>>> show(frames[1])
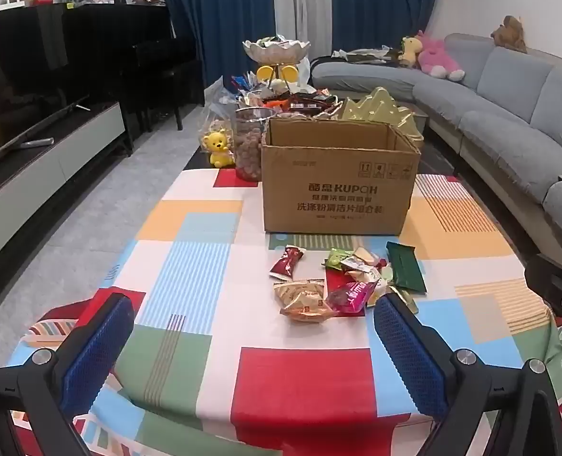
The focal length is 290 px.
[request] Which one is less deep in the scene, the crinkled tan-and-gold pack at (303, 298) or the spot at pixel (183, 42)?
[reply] crinkled tan-and-gold pack at (303, 298)
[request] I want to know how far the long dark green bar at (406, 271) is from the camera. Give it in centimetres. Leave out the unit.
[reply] 39.4
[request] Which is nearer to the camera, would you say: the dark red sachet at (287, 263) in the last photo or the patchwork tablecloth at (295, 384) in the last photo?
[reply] patchwork tablecloth
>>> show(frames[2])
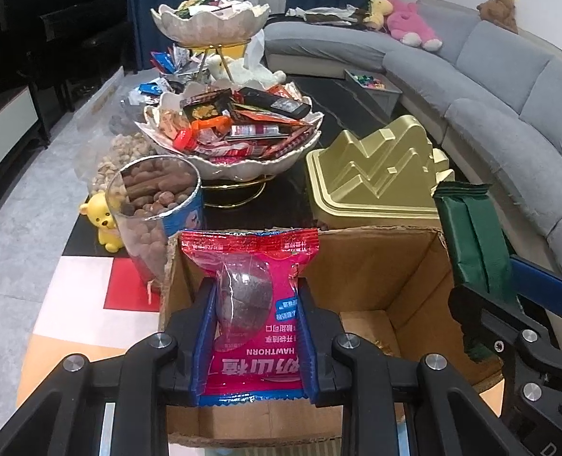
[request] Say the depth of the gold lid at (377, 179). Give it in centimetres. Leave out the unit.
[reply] 31.5
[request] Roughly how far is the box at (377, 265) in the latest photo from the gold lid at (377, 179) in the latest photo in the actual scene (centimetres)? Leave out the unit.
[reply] 10.6
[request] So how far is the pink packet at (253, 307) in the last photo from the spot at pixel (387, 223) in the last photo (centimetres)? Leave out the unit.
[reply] 26.1
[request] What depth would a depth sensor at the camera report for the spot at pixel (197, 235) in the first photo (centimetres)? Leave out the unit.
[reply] 48.1
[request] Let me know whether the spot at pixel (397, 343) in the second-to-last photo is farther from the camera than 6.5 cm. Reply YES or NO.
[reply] YES
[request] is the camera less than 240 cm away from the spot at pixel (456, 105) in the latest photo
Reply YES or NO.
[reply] YES
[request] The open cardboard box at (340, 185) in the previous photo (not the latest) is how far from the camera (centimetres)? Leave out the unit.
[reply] 41.8
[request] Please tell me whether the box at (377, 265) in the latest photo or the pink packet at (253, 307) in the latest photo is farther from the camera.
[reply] box
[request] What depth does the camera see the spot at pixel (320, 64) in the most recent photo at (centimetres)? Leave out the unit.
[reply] 157.8
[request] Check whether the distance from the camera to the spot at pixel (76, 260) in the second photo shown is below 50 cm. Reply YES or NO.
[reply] YES
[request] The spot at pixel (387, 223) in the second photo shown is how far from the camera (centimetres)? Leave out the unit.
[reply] 31.7
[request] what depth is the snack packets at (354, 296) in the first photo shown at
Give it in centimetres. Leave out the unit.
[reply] 33.0
